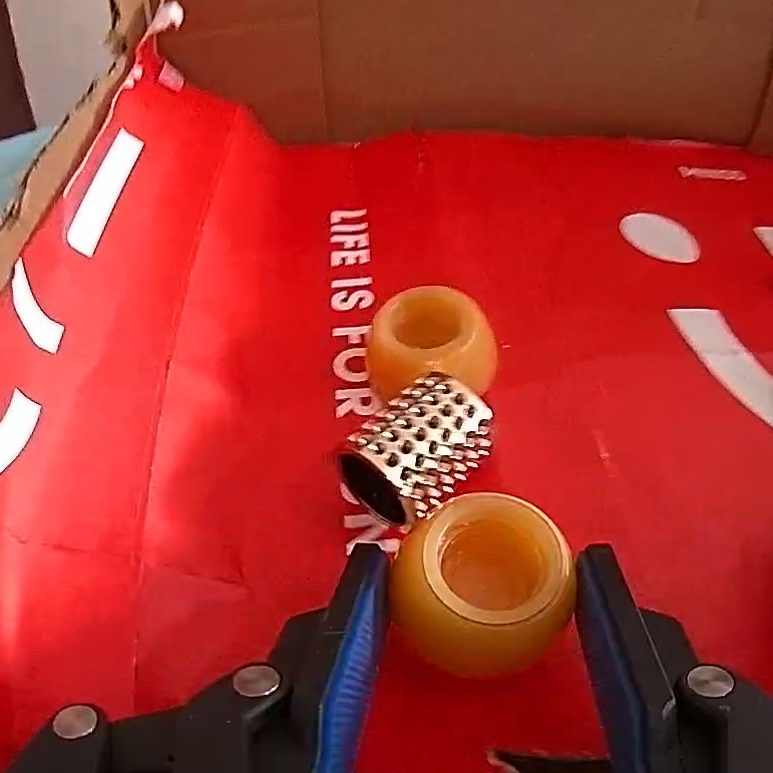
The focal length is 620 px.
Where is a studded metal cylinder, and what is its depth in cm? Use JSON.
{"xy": [414, 455], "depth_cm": 13.1}
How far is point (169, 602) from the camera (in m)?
0.115
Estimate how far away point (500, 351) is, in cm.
18.1
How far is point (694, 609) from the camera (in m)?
0.137
